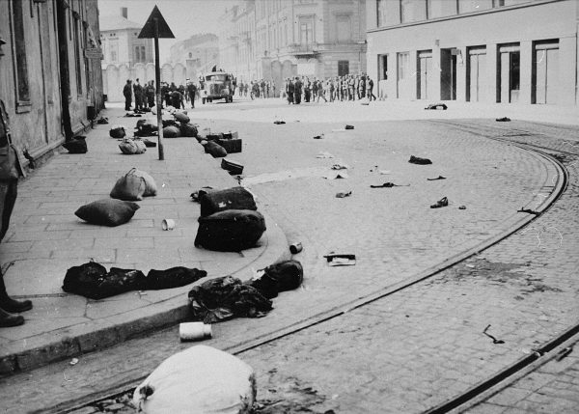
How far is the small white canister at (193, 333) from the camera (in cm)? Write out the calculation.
Opposite edges: (178, 332), (212, 331)
Physical size ≈ 22.6 cm
Apparent size = √((212 − 178)² + (332 − 331)²) = 34 px
Focal length ≈ 710 px
Depth = focal length × physical size / apparent size = 710 × 22.6 / 34 = 471.9 cm
